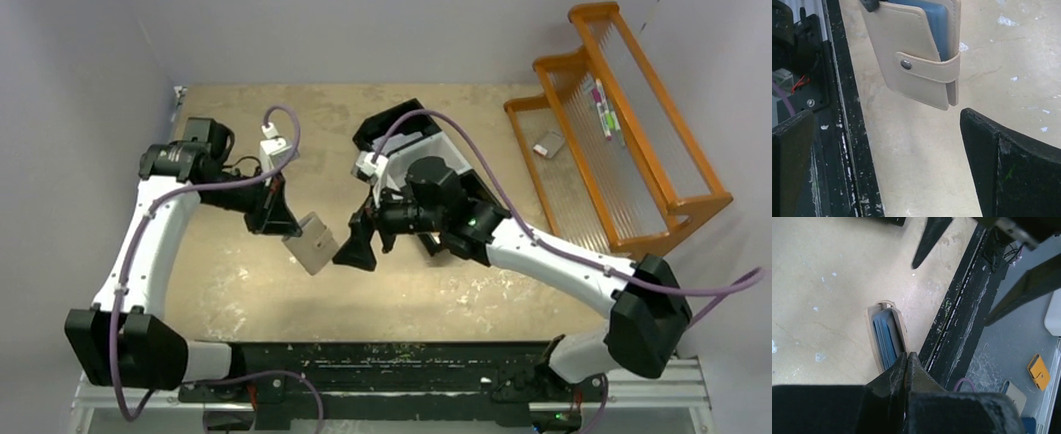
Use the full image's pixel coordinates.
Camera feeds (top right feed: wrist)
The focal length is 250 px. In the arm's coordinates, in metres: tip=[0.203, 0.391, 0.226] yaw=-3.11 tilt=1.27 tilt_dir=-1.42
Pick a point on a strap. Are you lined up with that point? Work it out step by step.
Strap: pixel (934, 67)
Spot straight below the gripper: (948, 149)
Error right in the image ≈ 0.025 m (as if seen from straight overhead; perspective puts the point's pixel left of the landing spot)
Error up in the image ≈ 0.039 m
Image right, in the arm's axes = (cos(yaw), sin(yaw)) = (cos(-3.11), sin(-3.11)) = (-1.000, -0.032)
Image up, in the arm's axes = (-sin(yaw), cos(yaw)) = (0.032, -1.000)
Move = error right × image right + error up × image up = 0.025 × (-1.000, -0.032) + 0.039 × (0.032, -1.000) = (-0.024, -0.040) m
Target = tip + move = (0.203, 0.391) + (-0.024, -0.040) = (0.179, 0.351) m
Distance to move = √((-0.024)² + (-0.040)²) = 0.047 m
Lined up (within 0.02 m)? 0.047 ≥ 0.02, so no
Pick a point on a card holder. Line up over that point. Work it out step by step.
Card holder: pixel (919, 51)
Spot straight below the gripper: (948, 149)
Error right in the image ≈ 0.018 m (as if seen from straight overhead; perspective puts the point's pixel left of the landing spot)
Error up in the image ≈ 0.048 m
Image right, in the arm's axes = (cos(yaw), sin(yaw)) = (cos(-3.11), sin(-3.11)) = (-1.000, -0.032)
Image up, in the arm's axes = (-sin(yaw), cos(yaw)) = (0.032, -1.000)
Move = error right × image right + error up × image up = 0.018 × (-1.000, -0.032) + 0.048 × (0.032, -1.000) = (-0.016, -0.049) m
Target = tip + move = (0.203, 0.391) + (-0.016, -0.049) = (0.187, 0.342) m
Distance to move = √((-0.016)² + (-0.049)²) = 0.052 m
Already lined up (within 0.02 m)? 0.052 ≥ 0.02, so no
